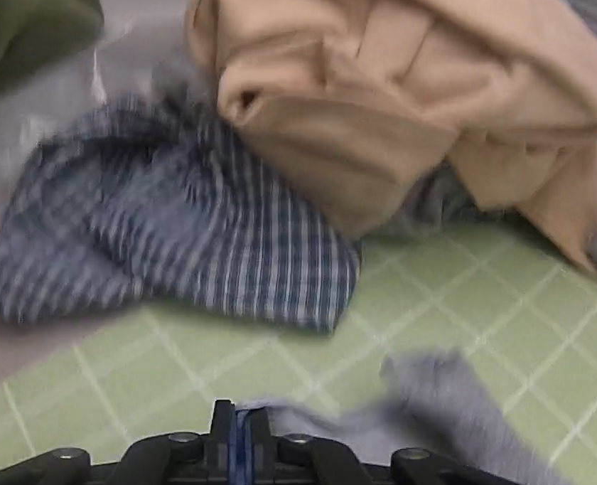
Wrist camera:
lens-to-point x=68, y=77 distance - 15in
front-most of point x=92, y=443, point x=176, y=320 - point x=92, y=443
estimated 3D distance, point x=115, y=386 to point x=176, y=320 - 2in
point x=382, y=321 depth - 12in
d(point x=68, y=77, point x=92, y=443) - 12in
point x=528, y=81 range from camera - 10in
